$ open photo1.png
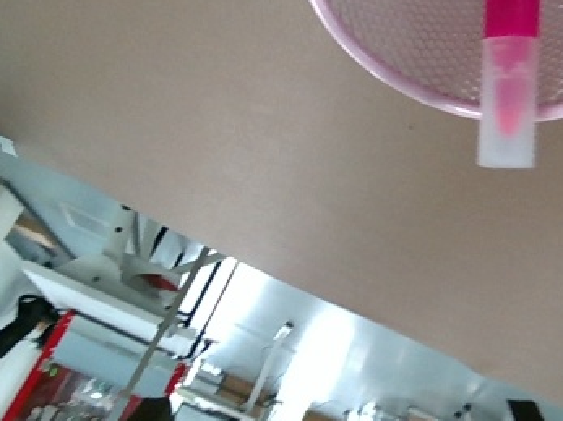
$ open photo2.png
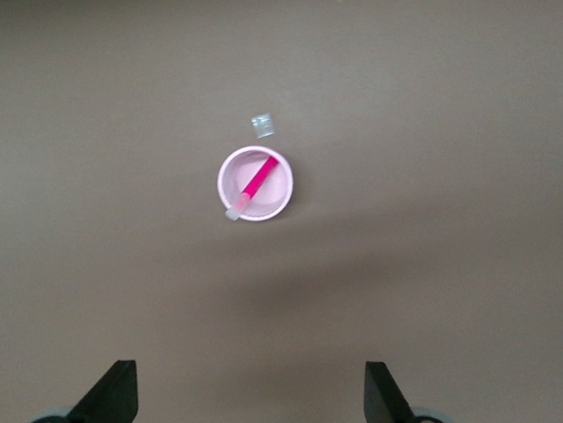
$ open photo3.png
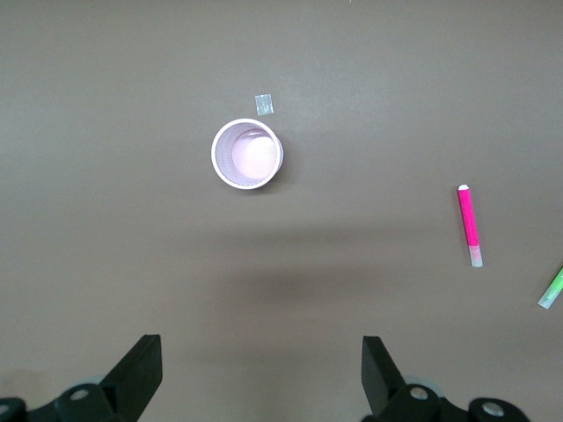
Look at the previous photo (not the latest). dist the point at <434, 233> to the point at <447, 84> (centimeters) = 20.7
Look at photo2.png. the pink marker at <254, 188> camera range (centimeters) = 49.8
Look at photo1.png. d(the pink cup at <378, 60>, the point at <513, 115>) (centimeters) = 4.1
